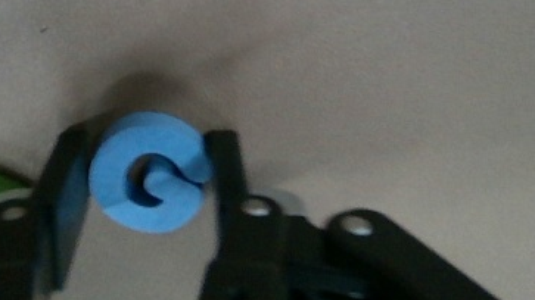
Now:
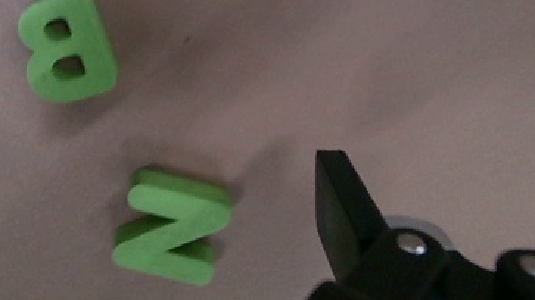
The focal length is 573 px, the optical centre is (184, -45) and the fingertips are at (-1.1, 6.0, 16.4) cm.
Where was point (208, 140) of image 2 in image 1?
[48, 143]
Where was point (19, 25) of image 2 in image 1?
out of view
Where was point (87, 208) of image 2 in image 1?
out of view
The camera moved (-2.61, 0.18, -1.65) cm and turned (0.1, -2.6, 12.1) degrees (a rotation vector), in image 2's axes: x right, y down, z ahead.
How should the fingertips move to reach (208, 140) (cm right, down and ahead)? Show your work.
Match in image 1: (48, 143)
Lens distortion: small
With the camera's turn undone = (48, 143) rotated by (-0.1, 2.6, -12.1) degrees = (117, 164)
Shift in x = 117 − 208 = -91 px
Pixels from centre = 117 − 184 = -67 px
Depth = (focal length × move right − pixels from centre × move ahead) ÷ shift = (573 × (-2.61) − (-67) × (-1.65)) ÷ (-91) = (-1495.53 − 110.55) ÷ (-91) = -1606.08 ÷ (-91) = 17.6 cm
Right of the camera = (x − centre x) × depth ÷ focal length = (208 − 184) × 17.6 ÷ 573 = 0.7 cm
Down from the camera = (y − centre y) × depth ÷ focal length = (140 − (-45)) × 17.6 ÷ 573 = 5.7 cm
From the fingertips = (right, down, depth) − fingertips = (0.7, 5.7, 17.6) − (-1.1, 6.0, 16.4) = (1.8, -0.3, 1.2) cm
If I closed now, would that point be between the fingertips? maybe
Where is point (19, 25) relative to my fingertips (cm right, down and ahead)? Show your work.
Match in image 1: out of view, so can't triangulate
Depth by eye ≈ 16.1 cm
Right of the camera = (x − centre x) × depth ÷ focal length = (19 − 184) × 16.1 ÷ 573 = -4.6 cm
Down from the camera = (y − centre y) × depth ÷ focal length = (25 − (-45)) × 16.1 ÷ 573 = 2.0 cm
From the fingertips = (right, down, depth) − fingertips = (-4.6, 2.0, 16.1) − (-1.1, 6.0, 16.4) = (-3.5, -4.0, -0.3) cm
If I closed now, would that point be between the fingertips? no
